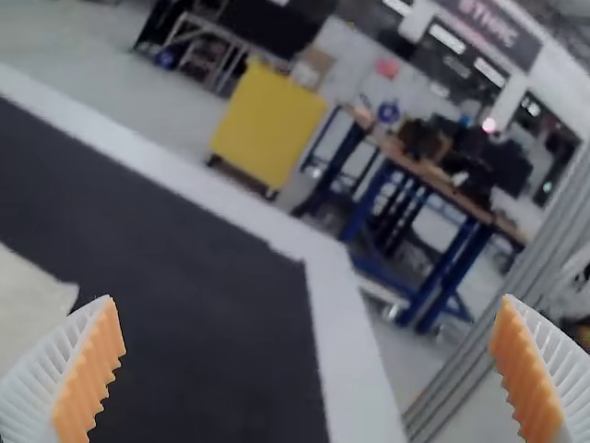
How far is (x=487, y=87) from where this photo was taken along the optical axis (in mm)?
6286

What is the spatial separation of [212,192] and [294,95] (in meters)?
2.830

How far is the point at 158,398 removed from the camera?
430 mm

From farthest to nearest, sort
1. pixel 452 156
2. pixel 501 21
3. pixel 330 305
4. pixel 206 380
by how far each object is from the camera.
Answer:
1. pixel 501 21
2. pixel 452 156
3. pixel 330 305
4. pixel 206 380

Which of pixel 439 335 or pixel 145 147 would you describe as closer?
pixel 145 147

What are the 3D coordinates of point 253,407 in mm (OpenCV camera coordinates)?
(-51, 182, 499)

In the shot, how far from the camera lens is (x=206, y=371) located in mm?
510

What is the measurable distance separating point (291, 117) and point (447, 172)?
1230 mm

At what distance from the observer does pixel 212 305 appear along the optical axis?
25.25 inches

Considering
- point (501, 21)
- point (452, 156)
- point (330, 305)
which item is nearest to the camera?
point (330, 305)

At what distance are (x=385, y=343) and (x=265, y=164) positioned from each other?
5.563 ft

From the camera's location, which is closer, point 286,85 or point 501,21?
point 286,85

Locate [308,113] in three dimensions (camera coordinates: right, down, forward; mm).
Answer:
(48, -895, 3737)

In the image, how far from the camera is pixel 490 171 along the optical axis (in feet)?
11.163

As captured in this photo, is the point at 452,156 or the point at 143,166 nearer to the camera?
the point at 143,166

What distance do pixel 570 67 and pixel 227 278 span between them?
273.86 inches

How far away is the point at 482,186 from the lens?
3.390 metres

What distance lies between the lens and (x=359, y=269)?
3.543 metres

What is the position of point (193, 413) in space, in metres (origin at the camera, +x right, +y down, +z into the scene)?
(-0.101, 0.169, 0.438)

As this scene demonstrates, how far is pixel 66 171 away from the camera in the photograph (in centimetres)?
72.1

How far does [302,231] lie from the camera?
3.793 ft

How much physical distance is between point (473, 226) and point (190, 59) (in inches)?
187.48

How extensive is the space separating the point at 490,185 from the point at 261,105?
1.815m
